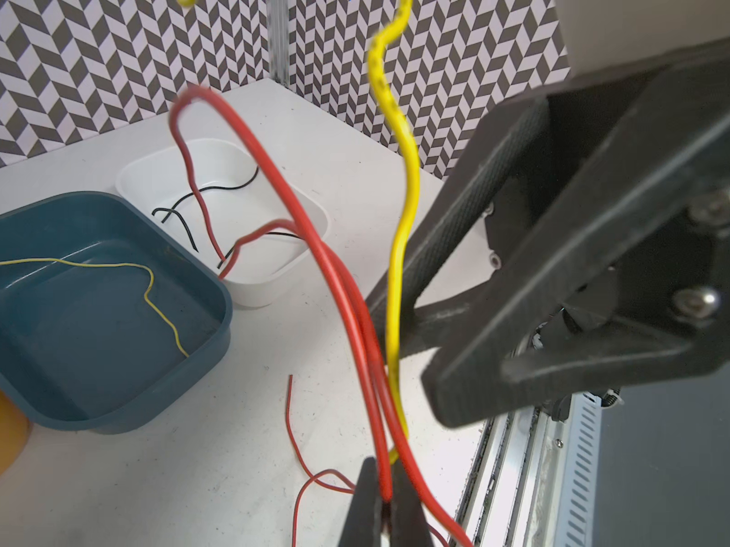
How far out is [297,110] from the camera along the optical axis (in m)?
0.79

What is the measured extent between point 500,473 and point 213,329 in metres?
0.37

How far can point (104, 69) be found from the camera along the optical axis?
534 mm

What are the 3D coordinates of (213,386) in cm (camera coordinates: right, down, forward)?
(-16.8, 12.0, 33.7)

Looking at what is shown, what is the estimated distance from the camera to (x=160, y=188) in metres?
0.47

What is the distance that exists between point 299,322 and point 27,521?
0.925 feet

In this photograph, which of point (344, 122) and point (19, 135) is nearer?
point (19, 135)

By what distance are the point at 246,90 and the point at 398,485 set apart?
0.89m

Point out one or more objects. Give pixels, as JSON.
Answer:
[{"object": "thick yellow cable", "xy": [402, 227]}, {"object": "red cable", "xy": [333, 284]}, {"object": "thin yellowish cable", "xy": [42, 260]}]

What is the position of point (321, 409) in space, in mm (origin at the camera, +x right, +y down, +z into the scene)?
(-49, 148, 342)

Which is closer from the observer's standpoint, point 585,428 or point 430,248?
point 430,248

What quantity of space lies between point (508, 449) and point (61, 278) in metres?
0.57

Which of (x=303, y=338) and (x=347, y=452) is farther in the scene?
(x=303, y=338)

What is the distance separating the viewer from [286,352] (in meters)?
0.38

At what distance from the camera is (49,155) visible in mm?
513

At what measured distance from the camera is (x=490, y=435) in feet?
1.19

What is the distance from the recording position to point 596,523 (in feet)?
1.02

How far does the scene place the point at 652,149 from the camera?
0.173 ft
